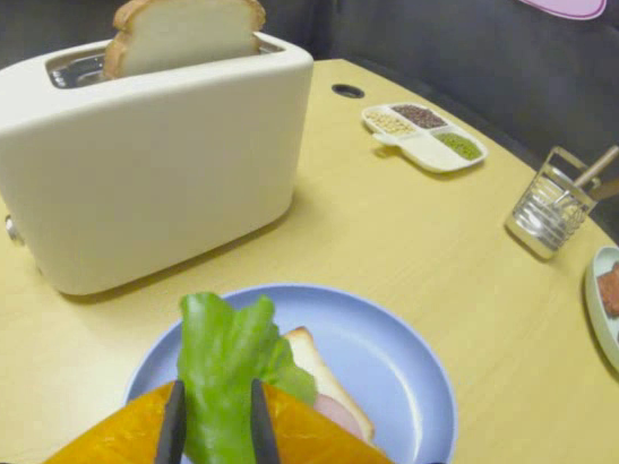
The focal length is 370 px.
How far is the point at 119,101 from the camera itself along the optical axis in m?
0.148

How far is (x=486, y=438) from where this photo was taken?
215 mm

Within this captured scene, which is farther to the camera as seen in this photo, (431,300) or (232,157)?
(431,300)

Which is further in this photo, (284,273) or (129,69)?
(284,273)

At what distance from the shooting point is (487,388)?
0.248 meters

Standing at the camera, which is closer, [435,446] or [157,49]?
[157,49]

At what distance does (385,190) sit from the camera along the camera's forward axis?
1.324 feet

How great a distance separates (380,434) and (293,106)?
0.248m

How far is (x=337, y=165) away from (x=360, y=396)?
0.958 feet

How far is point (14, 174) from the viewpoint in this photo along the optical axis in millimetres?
135

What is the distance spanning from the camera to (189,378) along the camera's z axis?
0.133 metres

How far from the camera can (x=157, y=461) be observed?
74 millimetres

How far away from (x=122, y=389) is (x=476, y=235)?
366 millimetres

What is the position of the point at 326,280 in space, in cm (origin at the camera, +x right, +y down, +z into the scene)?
(1.5, 4.5, 30.5)

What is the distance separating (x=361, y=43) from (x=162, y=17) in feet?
2.502

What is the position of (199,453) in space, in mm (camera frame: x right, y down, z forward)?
(-36, 93, 108)

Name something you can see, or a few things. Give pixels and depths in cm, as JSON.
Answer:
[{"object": "blue plate", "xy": [393, 367], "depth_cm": 23.5}, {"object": "cream toaster", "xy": [145, 163], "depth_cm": 18.5}, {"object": "wooden table", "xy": [404, 232], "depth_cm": 35.9}]

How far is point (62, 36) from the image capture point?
462mm
